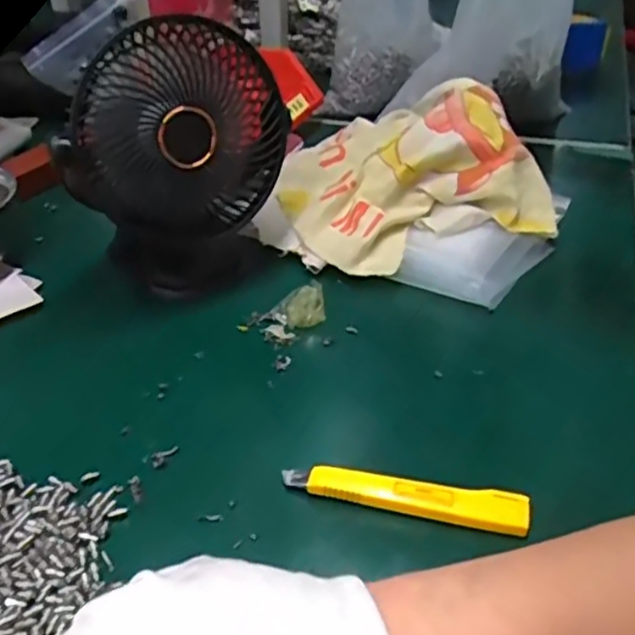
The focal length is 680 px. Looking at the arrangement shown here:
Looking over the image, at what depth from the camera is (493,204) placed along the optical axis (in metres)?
0.54

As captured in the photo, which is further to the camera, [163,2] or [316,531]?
[163,2]

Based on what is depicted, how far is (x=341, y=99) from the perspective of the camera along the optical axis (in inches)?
31.14

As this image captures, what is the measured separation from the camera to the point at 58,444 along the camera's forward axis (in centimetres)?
39.6

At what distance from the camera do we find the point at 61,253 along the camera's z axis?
570mm

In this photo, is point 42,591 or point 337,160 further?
point 337,160

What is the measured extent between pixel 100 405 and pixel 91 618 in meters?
0.22

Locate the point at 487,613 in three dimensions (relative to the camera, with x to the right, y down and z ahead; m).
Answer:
(0.058, 0.101, 0.230)

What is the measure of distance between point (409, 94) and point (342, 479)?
0.43 metres

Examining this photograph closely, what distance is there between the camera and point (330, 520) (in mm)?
360

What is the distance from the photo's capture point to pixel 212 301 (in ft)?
1.67

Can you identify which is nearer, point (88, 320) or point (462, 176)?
point (88, 320)

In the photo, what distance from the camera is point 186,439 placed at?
1.321 ft

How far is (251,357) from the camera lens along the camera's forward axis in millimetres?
461

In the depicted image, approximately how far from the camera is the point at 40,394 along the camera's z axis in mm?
432

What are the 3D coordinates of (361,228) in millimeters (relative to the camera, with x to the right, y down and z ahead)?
(34, -68, 529)

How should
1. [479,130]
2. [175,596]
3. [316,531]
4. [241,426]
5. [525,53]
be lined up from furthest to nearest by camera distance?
[525,53] → [479,130] → [241,426] → [316,531] → [175,596]

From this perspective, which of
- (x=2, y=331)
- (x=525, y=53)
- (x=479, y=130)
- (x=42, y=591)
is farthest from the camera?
(x=525, y=53)

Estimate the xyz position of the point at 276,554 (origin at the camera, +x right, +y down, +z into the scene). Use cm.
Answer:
(-2.1, 12.2, 34.5)

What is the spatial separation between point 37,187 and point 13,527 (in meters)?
0.30

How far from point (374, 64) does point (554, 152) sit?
0.21 m

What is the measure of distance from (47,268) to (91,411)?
18.4 centimetres

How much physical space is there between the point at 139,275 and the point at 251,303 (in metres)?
0.10
